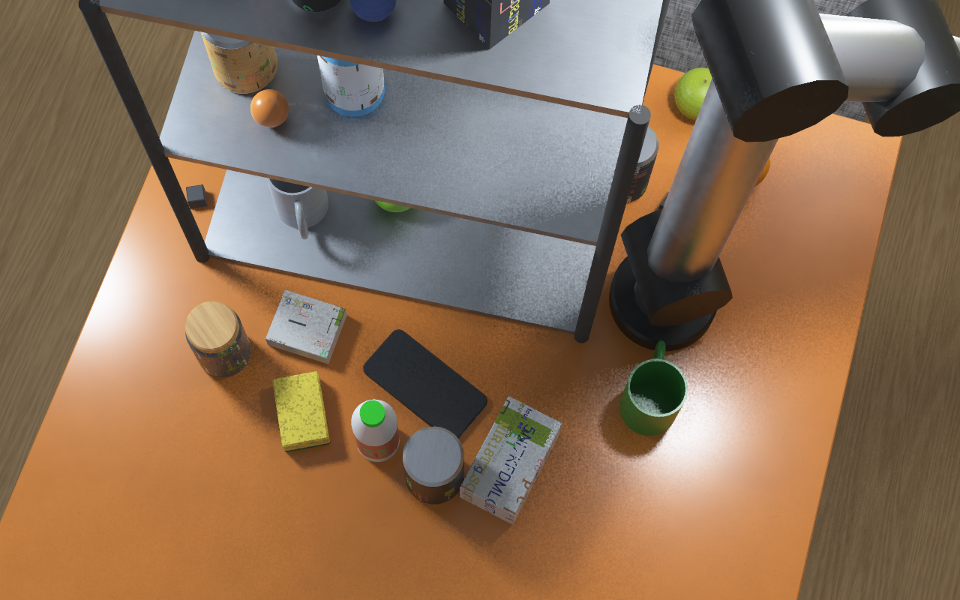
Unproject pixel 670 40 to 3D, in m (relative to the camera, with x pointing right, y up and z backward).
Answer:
(0.325, 0.443, -2.445)

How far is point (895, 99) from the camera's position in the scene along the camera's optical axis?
4.727 ft

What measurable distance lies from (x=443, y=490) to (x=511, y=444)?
105 mm

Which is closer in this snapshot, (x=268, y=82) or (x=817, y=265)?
(x=268, y=82)

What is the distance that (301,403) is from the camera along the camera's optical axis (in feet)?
5.94

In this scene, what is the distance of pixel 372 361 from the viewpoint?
6.083 feet

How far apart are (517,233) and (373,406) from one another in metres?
0.35

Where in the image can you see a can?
(433,465)

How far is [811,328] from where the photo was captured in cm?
188.8

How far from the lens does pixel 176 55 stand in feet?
10.01

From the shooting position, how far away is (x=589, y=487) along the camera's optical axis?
181.0cm

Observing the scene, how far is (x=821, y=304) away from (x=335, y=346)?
2.119 feet

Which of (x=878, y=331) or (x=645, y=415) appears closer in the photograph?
(x=645, y=415)

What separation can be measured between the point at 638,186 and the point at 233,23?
2.419 feet

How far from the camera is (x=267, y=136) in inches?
63.60

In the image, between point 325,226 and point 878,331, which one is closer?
point 325,226

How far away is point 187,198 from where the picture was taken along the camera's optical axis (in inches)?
75.31

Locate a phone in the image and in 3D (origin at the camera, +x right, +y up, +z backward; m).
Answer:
[424,383], at (-0.071, -0.108, -1.845)

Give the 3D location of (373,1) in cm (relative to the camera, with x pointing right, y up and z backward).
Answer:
(-9.5, 26.7, -127.8)
